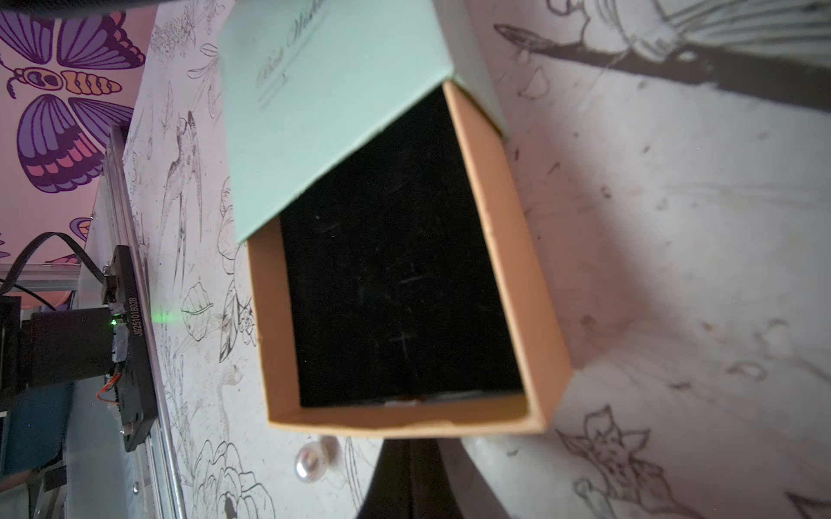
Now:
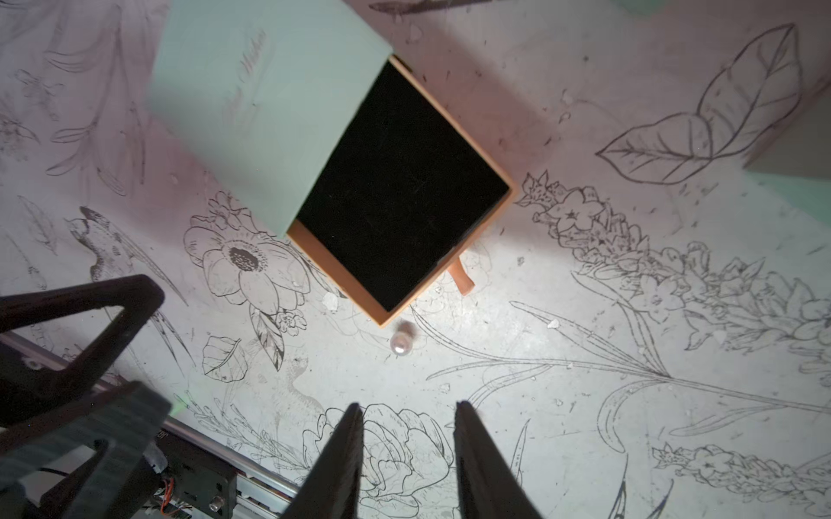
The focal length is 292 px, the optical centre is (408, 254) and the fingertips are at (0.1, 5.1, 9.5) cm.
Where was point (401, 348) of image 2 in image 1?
[305, 470]
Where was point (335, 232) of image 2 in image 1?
[299, 265]
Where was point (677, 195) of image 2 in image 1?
out of view
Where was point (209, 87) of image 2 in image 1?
[263, 38]
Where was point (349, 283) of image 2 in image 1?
[277, 333]
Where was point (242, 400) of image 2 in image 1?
[189, 359]
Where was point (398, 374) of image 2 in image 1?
[296, 488]
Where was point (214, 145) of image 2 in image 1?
[235, 100]
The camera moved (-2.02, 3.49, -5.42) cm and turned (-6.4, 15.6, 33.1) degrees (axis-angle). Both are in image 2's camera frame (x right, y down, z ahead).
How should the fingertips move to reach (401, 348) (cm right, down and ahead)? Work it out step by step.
Match in image 1: (305, 470)
Lens distortion: small
Corrected for the turn = (305, 470) rotated by (6.4, -15.6, -33.1) degrees = (356, 480)
Disparity in y = 480 − 348 = 132 px
Pixels from centre = 480 − 254 = 226 px
Depth = (focal length × move down − pixels from centre × move ahead) / disparity = (292 × 3.49 − 226 × (-5.42)) / 132 = (1019.08 − (-1224.92)) / 132 = 2244 / 132 = 17.0 cm
Right of the camera ≈ -0.4 cm
Down from the camera ≈ 5.1 cm
Offset = (right, down, depth) − fingertips = (-0.4, 5.1, 17.0) − (0.1, 5.1, 9.5) = (-0.5, 0.0, 7.5) cm
Between the fingers? no
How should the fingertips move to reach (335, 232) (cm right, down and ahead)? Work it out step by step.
Match in image 1: (299, 265)
Lens distortion: small
Corrected for the turn = (299, 265) rotated by (6.4, -15.6, -33.1) degrees = (221, 323)
Disparity in x = 221 − 335 = -114 px
Pixels from centre = 221 − 408 = -187 px
Depth = (focal length × move right − pixels from centre × move ahead) / disparity = (292 × (-2.02) − (-187) × (-5.42)) / (-114) = (-589.84 − 1013.54) / (-114) = -1603.38 / (-114) = 14.1 cm
Right of the camera = (x − centre x) × depth / focal length = (335 − 408) × 14.1 / 292 = -3.5 cm
Down from the camera = (y − centre y) × depth / focal length = (232 − 254) × 14.1 / 292 = -1.1 cm
Offset = (right, down, depth) − fingertips = (-3.5, -1.1, 14.1) − (0.1, 5.1, 9.5) = (-3.6, -6.2, 4.6) cm
Between the fingers? no
